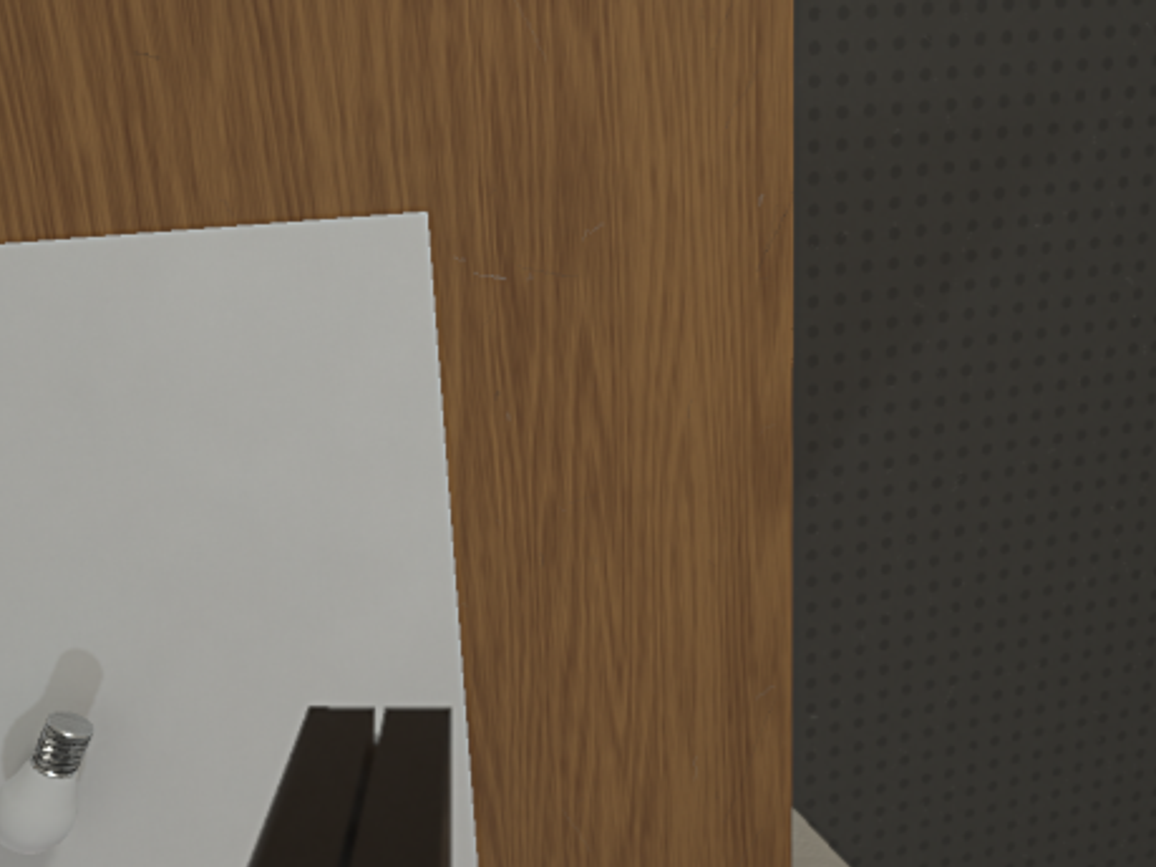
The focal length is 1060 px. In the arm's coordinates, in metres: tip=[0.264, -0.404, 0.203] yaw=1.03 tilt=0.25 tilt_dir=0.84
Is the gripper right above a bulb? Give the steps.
Bulb: at (44, 787)
Where the gripper would land: (273, 405)
Gap right in the image ≈ -0.070 m
Gap up in the image ≈ -0.104 m
Image right, in the arm's axes = (cos(yaw), sin(yaw)) = (cos(1.03), sin(1.03)) = (0.515, 0.857)
Image up, in the arm's axes = (-sin(yaw), cos(yaw)) = (-0.857, 0.515)
Move = gap right × image right + gap up × image up = -0.070 × (0.515, 0.857) + (-0.104) × (-0.857, 0.515) = (0.053, -0.114) m
Target = tip + move = (0.264, -0.404) + (0.053, -0.114) = (0.317, -0.518) m
Length of the move = √(0.053² + (-0.114)²) = 0.126 m
Lined up (within 0.02 m)? 0.126 ≥ 0.02, so no
